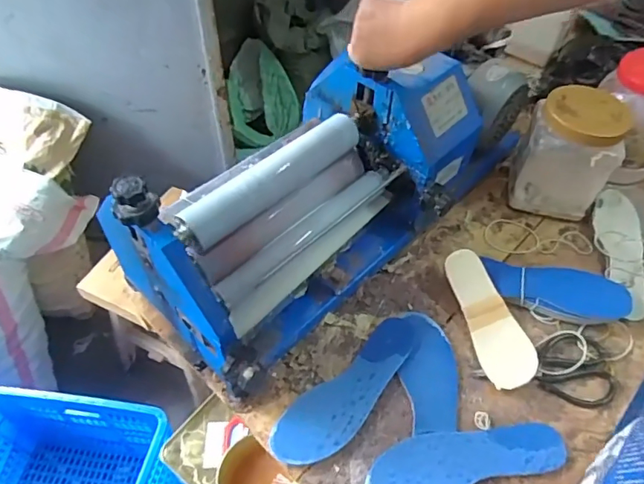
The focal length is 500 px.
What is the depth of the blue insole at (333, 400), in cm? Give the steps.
Opposite edges: (273, 455), (414, 329)
Actual size ≈ 23.4 cm
Apparent size = √((414 - 273)² + (455 - 329)²) = 189 px
Distance = focal length × actual size / apparent size = 500 × 23.4 / 189 = 61.9 cm
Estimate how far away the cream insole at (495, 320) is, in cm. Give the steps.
Opposite edges: (454, 251), (522, 386)
Actual size ≈ 20.2 cm
Apparent size = √((522 - 454)² + (386 - 251)²) = 151 px
Distance = focal length × actual size / apparent size = 500 × 20.2 / 151 = 66.9 cm
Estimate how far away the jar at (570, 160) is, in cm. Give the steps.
Opposite edges: (600, 88), (542, 215)
Actual size ≈ 21.8 cm
Apparent size = √((600 - 542)² + (215 - 88)²) = 140 px
Distance = focal length × actual size / apparent size = 500 × 21.8 / 140 = 77.9 cm
